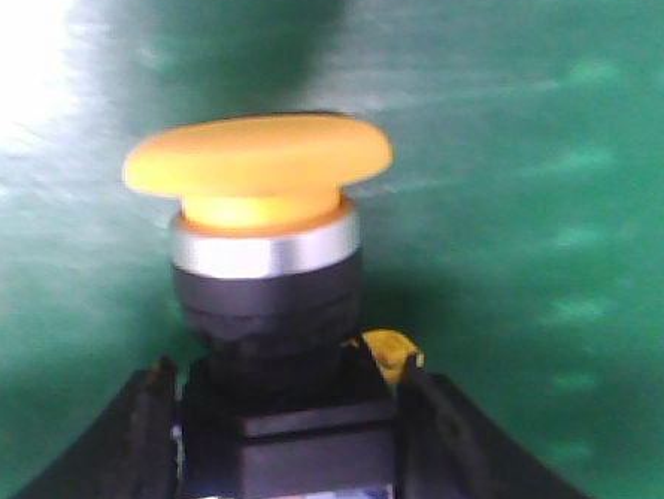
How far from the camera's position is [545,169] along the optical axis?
138 millimetres

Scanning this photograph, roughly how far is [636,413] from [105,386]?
0.351ft

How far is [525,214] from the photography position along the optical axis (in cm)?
14.0

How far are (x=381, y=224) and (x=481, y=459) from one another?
2.19 inches

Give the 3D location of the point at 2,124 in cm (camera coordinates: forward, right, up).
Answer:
(12.4, -5.7, 2.2)

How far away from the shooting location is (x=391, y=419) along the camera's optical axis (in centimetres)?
11.1

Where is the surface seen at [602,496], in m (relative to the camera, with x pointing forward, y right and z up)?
(0.159, 0.057, -0.052)

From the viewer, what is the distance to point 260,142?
0.102m

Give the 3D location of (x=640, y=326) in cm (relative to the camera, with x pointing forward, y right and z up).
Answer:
(14.9, 6.1, -1.5)

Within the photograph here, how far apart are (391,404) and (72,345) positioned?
6.3 cm

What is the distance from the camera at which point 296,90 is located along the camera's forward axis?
129 millimetres

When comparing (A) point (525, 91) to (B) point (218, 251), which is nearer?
(B) point (218, 251)

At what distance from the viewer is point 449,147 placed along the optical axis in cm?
13.5

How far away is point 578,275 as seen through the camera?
145 millimetres

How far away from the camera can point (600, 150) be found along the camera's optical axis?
0.139m

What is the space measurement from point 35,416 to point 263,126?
76 mm

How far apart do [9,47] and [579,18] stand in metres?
0.098

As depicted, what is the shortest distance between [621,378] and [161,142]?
0.340 feet

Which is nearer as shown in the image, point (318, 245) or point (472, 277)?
point (318, 245)

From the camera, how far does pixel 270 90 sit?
12.8cm
